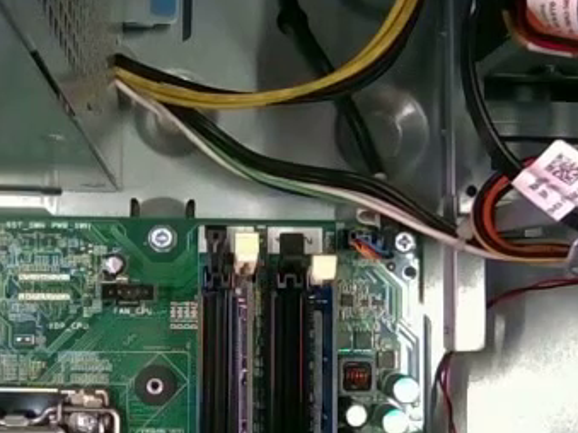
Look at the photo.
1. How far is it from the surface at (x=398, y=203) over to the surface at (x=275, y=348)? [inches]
2.2
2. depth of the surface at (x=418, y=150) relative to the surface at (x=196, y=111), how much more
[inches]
1.2
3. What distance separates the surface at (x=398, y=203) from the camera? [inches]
7.9
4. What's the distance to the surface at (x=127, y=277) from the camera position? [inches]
7.7
